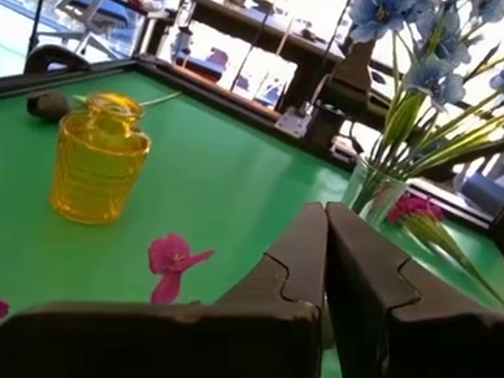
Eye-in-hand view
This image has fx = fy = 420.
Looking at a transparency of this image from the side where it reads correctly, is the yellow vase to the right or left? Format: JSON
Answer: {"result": "left"}
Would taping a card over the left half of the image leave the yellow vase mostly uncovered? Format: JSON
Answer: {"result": "no"}
